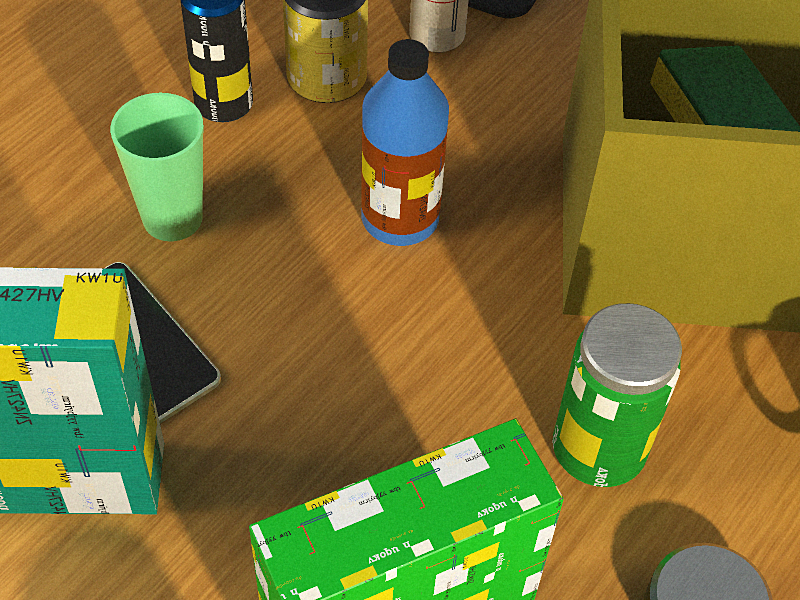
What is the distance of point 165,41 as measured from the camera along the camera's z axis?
125.4cm

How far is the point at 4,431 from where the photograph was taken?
2.860 feet

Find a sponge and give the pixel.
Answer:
(718,89)

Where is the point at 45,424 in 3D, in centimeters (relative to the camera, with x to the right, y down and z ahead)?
(-23.0, 8.1, 86.5)

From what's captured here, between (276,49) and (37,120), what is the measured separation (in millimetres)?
229

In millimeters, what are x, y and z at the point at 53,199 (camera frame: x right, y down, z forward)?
(-296, -86, 1141)

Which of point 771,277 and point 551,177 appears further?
point 551,177

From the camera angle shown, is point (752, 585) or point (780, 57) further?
point (780, 57)

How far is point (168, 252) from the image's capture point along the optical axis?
3.648 ft

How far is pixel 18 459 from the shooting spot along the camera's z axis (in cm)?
90.3

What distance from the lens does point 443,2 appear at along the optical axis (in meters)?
1.201

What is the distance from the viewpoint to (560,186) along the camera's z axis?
1.167m

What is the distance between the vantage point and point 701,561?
928 millimetres

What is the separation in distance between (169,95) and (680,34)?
414mm

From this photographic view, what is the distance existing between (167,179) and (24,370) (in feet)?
0.894

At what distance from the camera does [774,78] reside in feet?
3.652

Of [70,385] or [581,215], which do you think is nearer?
[70,385]

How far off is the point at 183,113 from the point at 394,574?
47.8cm

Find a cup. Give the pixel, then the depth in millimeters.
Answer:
(165, 178), 1040 millimeters
